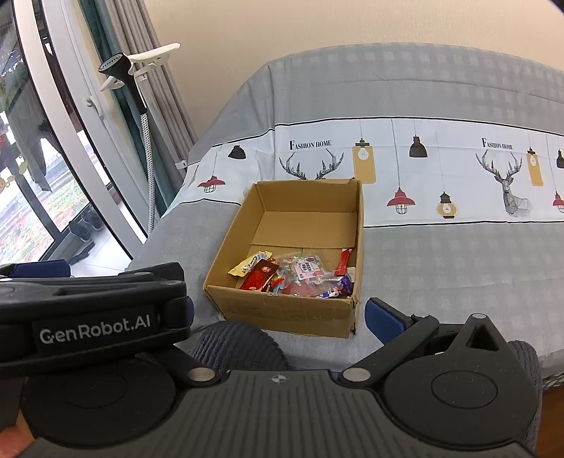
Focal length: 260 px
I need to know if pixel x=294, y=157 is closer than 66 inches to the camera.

Yes

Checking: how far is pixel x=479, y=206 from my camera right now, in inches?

Around 23.2 inches

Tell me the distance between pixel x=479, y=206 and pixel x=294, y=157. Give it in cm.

Around 57.0 centimeters

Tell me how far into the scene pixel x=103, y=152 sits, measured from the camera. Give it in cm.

Around 97.6 centimeters

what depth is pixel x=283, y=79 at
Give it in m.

Around 0.754 meters

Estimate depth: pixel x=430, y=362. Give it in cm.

Around 5.7 centimeters

